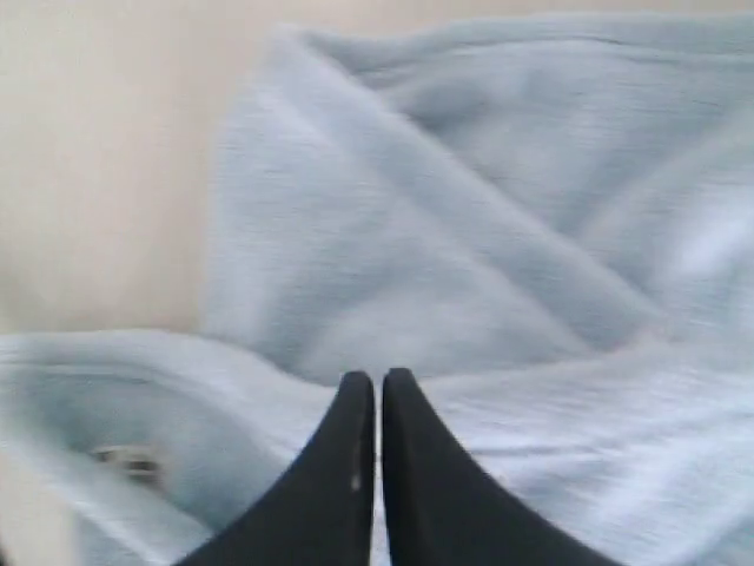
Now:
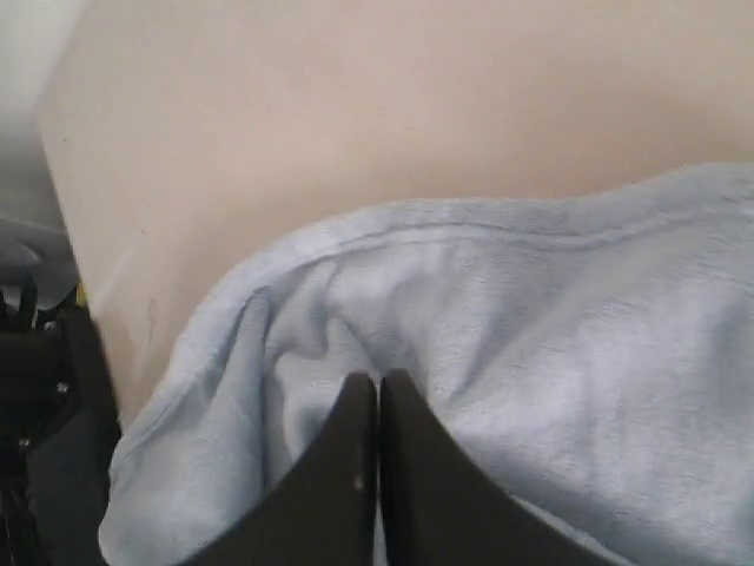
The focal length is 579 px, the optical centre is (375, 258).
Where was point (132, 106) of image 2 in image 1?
out of view
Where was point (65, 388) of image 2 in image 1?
out of view
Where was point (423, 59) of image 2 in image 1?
out of view
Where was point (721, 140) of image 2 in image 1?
out of view
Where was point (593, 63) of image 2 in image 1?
out of view
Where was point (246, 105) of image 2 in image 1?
out of view
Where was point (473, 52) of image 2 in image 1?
out of view
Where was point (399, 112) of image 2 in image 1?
out of view
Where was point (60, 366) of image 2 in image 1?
out of view
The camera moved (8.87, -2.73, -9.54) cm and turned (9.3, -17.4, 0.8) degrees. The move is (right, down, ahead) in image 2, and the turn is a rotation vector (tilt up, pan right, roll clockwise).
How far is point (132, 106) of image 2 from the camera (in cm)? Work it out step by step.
Same point in image 1: out of view, so can't triangulate
Estimated depth ≈ 57.8 cm
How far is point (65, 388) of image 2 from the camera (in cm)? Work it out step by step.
Same point in image 1: out of view, so can't triangulate
Estimated depth ≈ 49.0 cm
